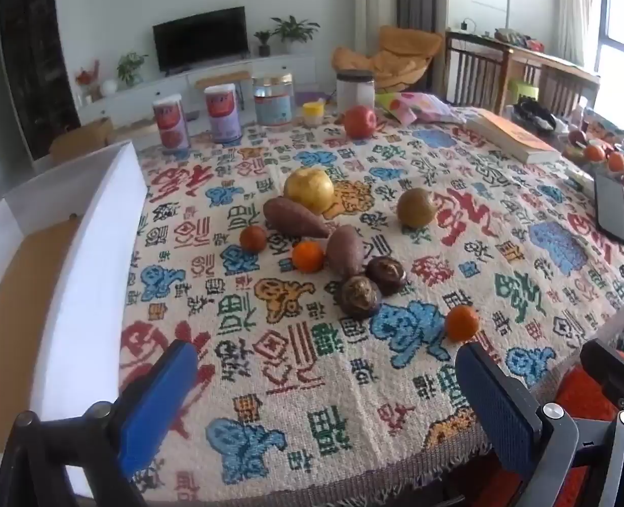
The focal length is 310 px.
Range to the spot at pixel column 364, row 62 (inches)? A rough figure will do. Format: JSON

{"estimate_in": 80}

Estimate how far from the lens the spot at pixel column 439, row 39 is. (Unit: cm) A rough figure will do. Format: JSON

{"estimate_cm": 189}

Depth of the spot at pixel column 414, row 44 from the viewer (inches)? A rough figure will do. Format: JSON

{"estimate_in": 79}

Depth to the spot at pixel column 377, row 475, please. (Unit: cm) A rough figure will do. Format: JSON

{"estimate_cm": 18}

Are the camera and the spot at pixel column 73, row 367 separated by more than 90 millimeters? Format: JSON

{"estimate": true}

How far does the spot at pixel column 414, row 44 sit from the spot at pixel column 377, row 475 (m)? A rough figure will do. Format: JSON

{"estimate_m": 2.70}

